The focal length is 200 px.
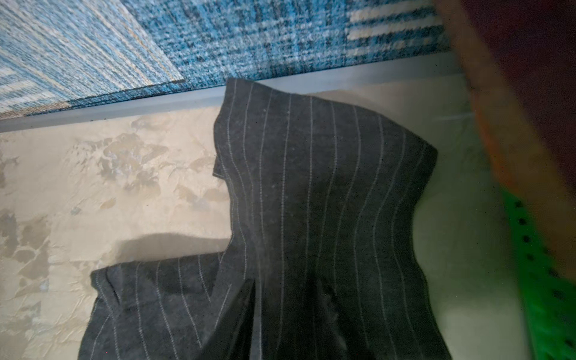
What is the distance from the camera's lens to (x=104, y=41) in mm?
146

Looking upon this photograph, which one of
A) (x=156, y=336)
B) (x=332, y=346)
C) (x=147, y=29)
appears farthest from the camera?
(x=147, y=29)

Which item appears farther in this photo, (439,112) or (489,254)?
(439,112)

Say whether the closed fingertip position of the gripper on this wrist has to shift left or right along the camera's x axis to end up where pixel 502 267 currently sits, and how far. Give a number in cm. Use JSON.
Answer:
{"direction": "right", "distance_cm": 11.7}

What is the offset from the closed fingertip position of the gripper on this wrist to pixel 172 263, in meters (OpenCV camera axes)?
(-0.070, 0.000, 0.033)

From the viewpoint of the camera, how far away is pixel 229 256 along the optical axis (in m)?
0.12

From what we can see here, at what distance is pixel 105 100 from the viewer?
0.662ft

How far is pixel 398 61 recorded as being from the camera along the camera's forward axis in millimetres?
161

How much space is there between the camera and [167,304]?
4.66 inches

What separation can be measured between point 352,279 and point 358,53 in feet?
0.51

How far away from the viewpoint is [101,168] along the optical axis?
0.17 m

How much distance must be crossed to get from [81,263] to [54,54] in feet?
0.49

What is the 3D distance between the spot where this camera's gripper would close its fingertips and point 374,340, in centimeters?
4.8

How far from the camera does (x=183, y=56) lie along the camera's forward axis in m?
0.16

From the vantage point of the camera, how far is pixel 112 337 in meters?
0.12

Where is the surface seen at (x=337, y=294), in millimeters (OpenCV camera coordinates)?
(26, 54, 99)

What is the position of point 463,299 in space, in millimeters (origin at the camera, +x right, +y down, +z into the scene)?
(95, 61, 108)

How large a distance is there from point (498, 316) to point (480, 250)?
0.03 m

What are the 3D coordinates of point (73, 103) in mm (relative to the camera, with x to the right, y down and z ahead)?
(-214, -70, 204)

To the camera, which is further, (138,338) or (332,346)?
(138,338)

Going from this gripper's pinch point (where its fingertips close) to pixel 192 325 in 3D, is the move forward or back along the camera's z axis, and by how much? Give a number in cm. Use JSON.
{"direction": "forward", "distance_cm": 2.2}

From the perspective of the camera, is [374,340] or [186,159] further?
[186,159]

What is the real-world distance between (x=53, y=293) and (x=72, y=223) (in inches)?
1.88

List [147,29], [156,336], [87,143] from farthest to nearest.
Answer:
[87,143] → [147,29] → [156,336]

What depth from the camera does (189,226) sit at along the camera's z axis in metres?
0.14

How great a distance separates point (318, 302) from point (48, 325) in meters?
0.20

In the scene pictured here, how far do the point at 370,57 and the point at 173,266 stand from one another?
7.99 inches
